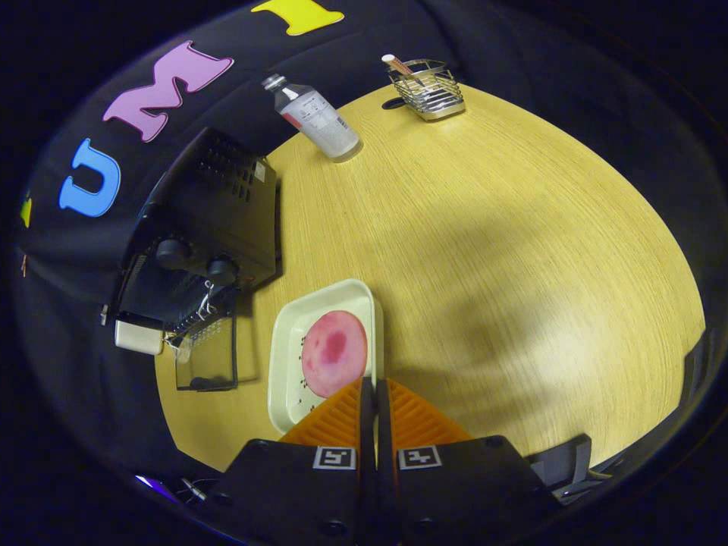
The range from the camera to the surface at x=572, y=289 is 0.143 metres.
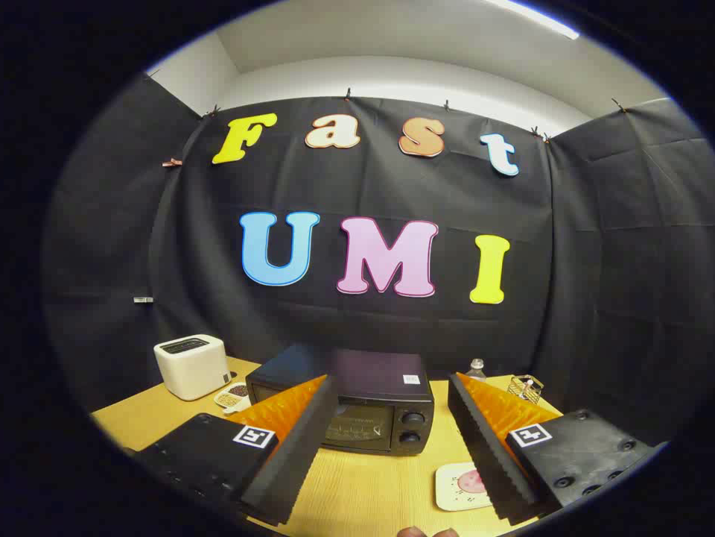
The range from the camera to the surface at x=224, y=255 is 0.911 metres.
